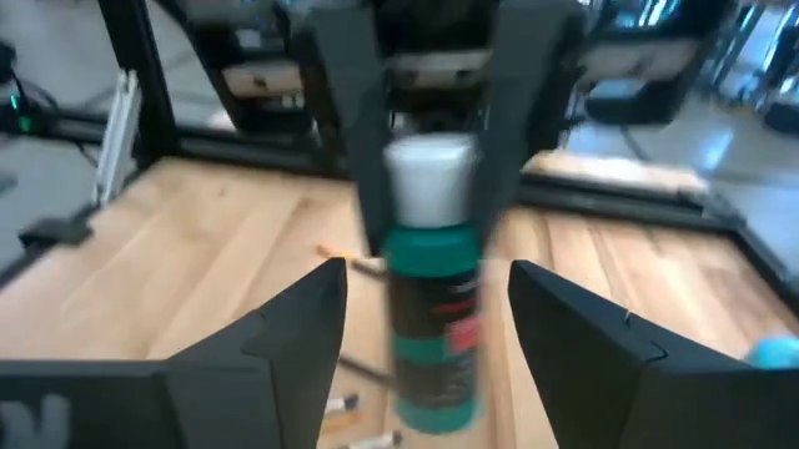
**Question:** How far into the scene is the teal bottle near column 431, row 299, counting from the camera?
**Answer:** The teal bottle near column 431, row 299 sits about 10.7 centimeters away.

**Question:** Which way and how far, horizontally and vertically, to line the fingers up with the teal bottle near column 431, row 299?
**Answer:** Go 0.1 centimeters to the left and 0.0 centimeters down.

